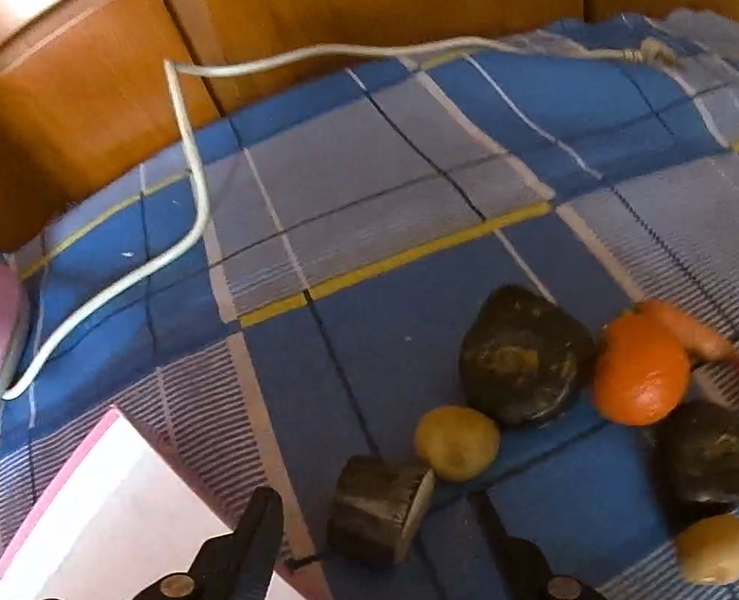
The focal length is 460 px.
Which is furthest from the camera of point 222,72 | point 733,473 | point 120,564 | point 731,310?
point 222,72

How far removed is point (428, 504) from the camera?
5.46 inches

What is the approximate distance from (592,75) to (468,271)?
0.654ft

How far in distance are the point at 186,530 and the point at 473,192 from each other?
208mm

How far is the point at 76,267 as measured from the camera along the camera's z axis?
264 millimetres

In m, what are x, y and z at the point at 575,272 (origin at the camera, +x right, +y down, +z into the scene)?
(0.093, -0.015, 0.194)

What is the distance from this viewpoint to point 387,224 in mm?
227

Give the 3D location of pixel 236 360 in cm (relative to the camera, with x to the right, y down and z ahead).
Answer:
(-5.8, 2.5, 19.1)

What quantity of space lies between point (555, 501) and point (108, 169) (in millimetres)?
394

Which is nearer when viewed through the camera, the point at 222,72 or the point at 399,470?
the point at 399,470

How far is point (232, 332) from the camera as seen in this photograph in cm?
20.1

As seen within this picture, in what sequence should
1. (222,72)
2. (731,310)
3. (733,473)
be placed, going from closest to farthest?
(733,473) → (731,310) → (222,72)

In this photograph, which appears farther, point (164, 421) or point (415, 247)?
point (415, 247)

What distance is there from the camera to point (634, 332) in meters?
0.135

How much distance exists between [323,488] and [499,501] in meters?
0.062

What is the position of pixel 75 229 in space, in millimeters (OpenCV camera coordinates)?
(-220, -63, 291)

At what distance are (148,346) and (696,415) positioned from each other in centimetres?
23.6

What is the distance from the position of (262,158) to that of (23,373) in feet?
0.673

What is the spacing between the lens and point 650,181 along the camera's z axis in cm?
22.3

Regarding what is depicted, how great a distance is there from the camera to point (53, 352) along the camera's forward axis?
22.0 cm

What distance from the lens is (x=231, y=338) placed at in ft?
0.652

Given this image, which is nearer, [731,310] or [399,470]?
[399,470]

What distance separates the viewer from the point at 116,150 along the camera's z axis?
327 mm
